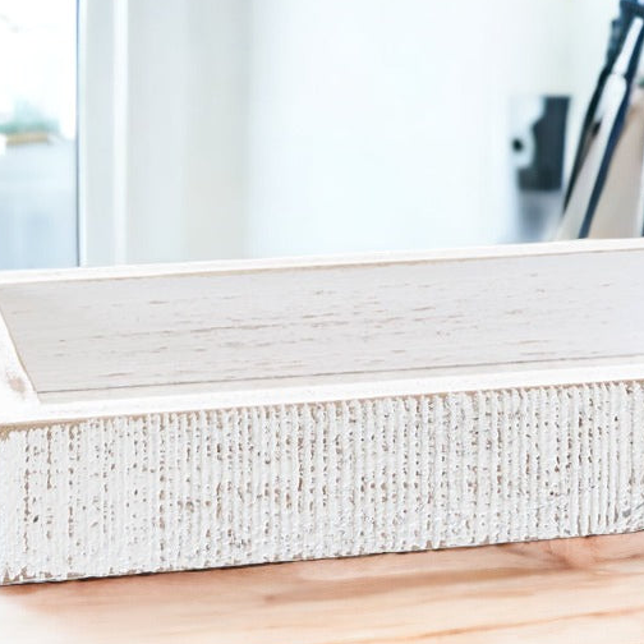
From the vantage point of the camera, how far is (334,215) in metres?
2.40

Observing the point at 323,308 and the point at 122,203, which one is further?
the point at 122,203

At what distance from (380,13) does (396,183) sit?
27 cm

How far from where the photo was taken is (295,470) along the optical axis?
0.58 m

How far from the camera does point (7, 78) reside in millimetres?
2424

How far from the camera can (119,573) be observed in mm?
579

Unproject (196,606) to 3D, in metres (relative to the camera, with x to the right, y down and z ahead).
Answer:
(-0.05, 0.10, 0.56)

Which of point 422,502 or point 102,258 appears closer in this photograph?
point 422,502

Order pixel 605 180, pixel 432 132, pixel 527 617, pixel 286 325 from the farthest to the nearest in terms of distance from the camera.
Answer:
pixel 432 132, pixel 605 180, pixel 286 325, pixel 527 617

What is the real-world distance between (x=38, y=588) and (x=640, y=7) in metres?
1.52

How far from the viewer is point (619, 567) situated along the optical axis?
588 millimetres

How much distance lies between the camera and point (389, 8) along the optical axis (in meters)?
2.32

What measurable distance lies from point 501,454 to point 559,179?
1.79 metres

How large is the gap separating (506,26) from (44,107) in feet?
2.54

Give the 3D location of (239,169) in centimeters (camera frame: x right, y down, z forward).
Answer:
(-13, -25, 241)

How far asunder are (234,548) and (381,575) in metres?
0.06

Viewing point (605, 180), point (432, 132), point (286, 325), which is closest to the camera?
point (286, 325)

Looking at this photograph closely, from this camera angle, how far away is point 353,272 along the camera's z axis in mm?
770

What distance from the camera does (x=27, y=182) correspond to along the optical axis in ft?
8.15

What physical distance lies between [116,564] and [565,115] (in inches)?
72.6

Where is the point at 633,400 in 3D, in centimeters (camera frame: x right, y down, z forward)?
(13, 3, 59)

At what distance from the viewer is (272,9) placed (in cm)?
233

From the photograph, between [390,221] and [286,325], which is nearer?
[286,325]
